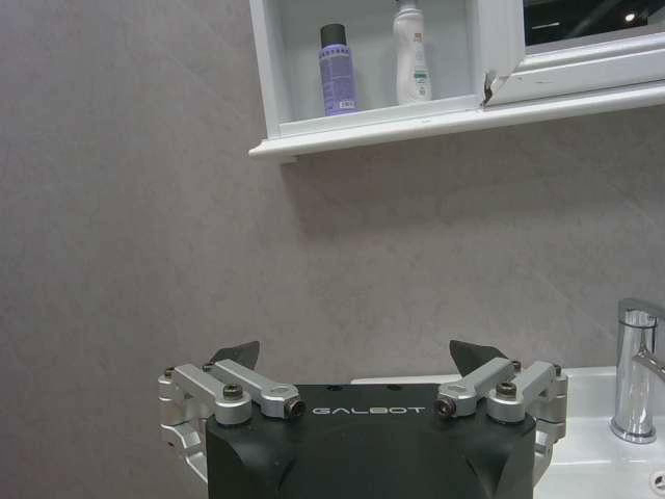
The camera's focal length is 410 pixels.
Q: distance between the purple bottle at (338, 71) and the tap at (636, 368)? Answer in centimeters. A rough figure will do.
About 56 centimeters apart.
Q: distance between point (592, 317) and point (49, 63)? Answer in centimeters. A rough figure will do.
About 93 centimeters apart.
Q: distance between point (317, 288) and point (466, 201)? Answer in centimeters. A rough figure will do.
About 26 centimeters apart.
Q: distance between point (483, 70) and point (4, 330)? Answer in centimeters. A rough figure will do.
About 92 centimeters apart.
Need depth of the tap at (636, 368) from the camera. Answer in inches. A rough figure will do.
About 21 inches from the camera.
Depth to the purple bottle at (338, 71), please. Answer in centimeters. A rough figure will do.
Somewhere near 55 centimeters.
